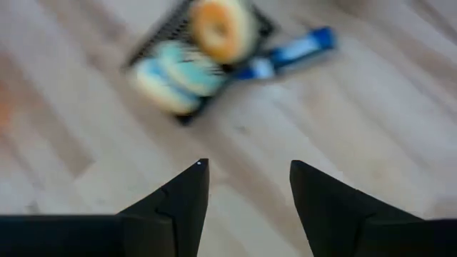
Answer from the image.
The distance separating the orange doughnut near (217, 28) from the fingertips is 0.199 m.
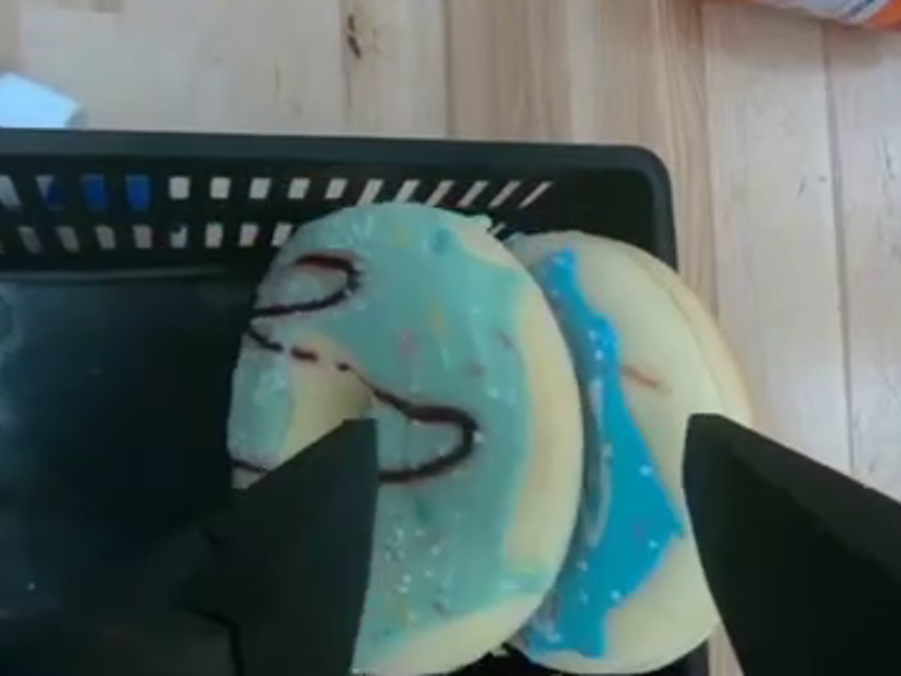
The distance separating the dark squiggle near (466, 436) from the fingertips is 0.018 m.
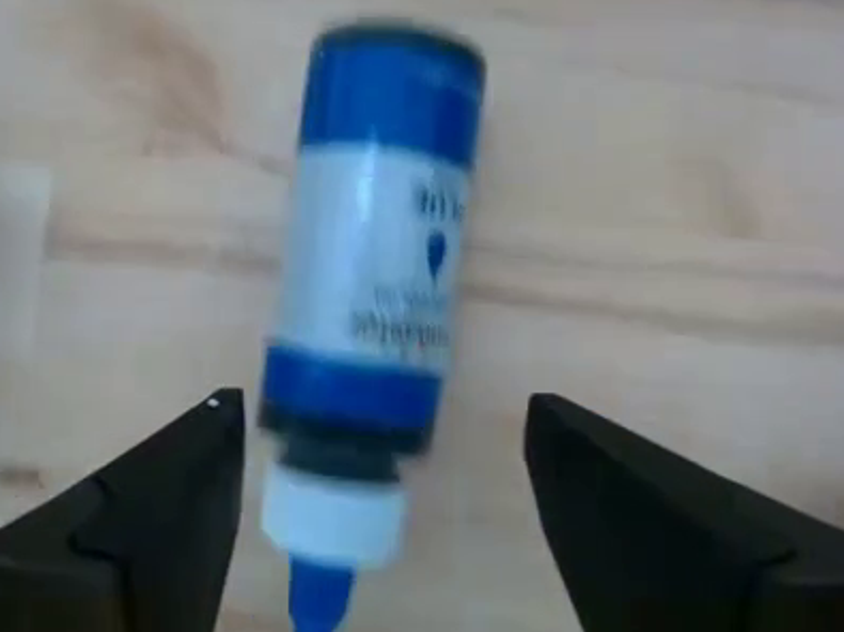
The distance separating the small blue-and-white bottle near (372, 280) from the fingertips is 0.022 m.
